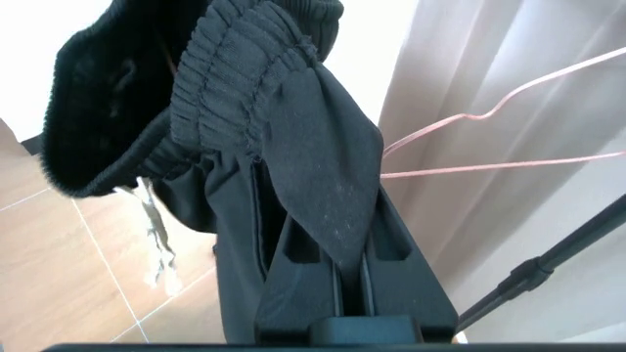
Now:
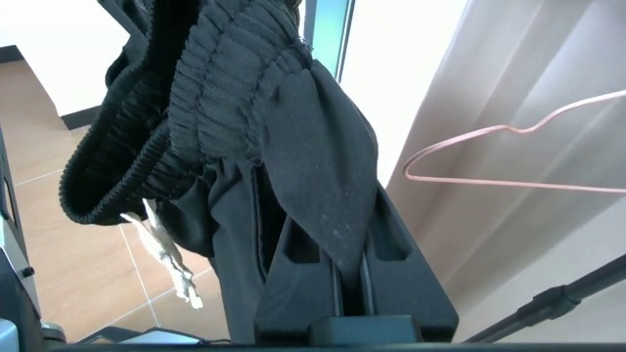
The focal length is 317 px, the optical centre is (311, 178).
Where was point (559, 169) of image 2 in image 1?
[523, 146]
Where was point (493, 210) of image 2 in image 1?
[467, 191]
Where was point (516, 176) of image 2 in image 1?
[485, 156]
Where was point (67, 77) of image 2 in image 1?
[24, 101]
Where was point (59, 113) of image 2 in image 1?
[18, 140]
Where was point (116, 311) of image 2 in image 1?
[103, 337]
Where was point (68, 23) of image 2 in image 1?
[17, 44]
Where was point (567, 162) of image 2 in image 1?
[529, 139]
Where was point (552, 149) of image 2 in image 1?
[514, 127]
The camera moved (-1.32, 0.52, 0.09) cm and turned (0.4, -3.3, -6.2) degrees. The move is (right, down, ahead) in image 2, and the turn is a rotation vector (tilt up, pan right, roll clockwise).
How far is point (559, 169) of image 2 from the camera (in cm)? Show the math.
Match in image 1: (523, 146)
Lens distortion: small
Without the rotation = (523, 146) rotated by (-0.4, 3.3, 6.2) degrees = (553, 172)
Shift in x = 553 - 559 = -6 px, too small to triangulate
Estimated depth: about 60.7 cm
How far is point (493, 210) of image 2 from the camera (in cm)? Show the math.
Match in image 1: (467, 191)
Lens distortion: small
Without the rotation = (467, 191) rotated by (-0.4, 3.3, 6.2) degrees = (488, 212)
Shift in x = 488 - 493 = -5 px, too small to triangulate
Estimated depth: about 76.2 cm
